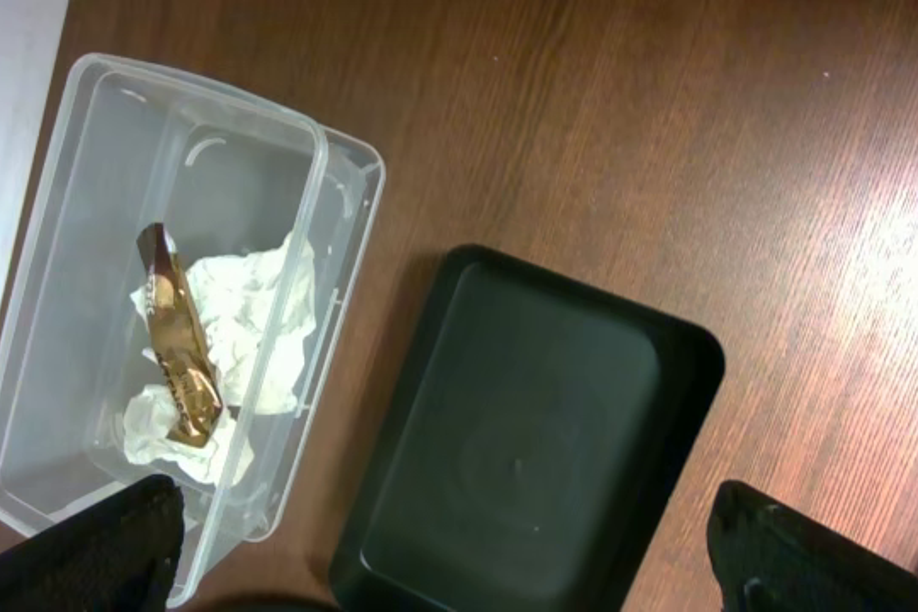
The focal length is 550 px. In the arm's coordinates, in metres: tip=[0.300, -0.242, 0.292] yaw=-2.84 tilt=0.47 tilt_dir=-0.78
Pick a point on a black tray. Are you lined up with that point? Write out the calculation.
Black tray: pixel (558, 381)
Spot straight below the gripper: (544, 349)
Error right in the picture: about 0.010 m
Error up in the picture: about -0.023 m
Picture right, in the arm's axes = (cos(yaw), sin(yaw)) = (cos(-2.84), sin(-2.84)) = (-0.955, -0.297)
Picture up, in the arm's axes = (-sin(yaw), cos(yaw)) = (0.297, -0.955)
Move = error right * picture right + error up * picture up = 0.010 * (-0.955, -0.297) + (-0.023) * (0.297, -0.955) = (-0.016, 0.019) m
Target = tip + move = (0.300, -0.242) + (-0.016, 0.019) = (0.284, -0.223) m
Length of the move = sqrt((-0.016)^2 + 0.019^2) = 0.025 m
Lined up (within 0.02 m)? 0.025 >= 0.02, so no
